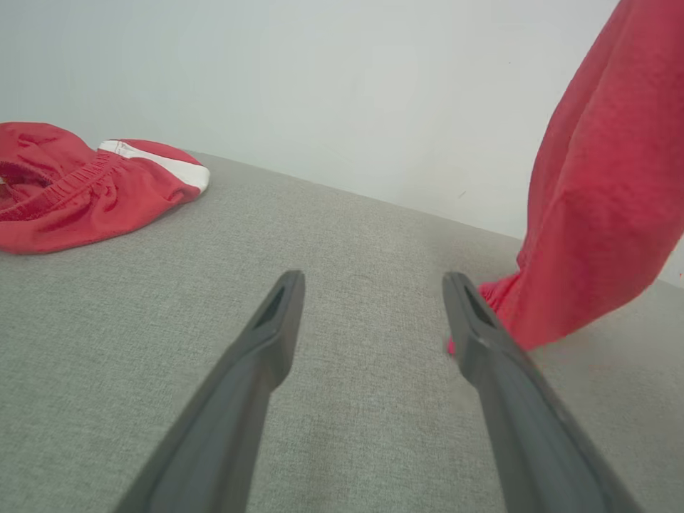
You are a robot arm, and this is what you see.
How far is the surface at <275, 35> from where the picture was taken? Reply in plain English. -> Roughly 596 mm from the viewpoint.
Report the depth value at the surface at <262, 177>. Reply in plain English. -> Roughly 478 mm from the viewpoint.
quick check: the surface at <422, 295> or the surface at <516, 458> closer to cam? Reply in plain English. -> The surface at <516, 458> is closer to the camera.
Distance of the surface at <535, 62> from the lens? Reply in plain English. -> I'd estimate 585 mm.
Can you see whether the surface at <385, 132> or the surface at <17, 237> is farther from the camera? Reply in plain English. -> It's the surface at <385, 132>.
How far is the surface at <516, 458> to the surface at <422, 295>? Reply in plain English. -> Around 256 mm.
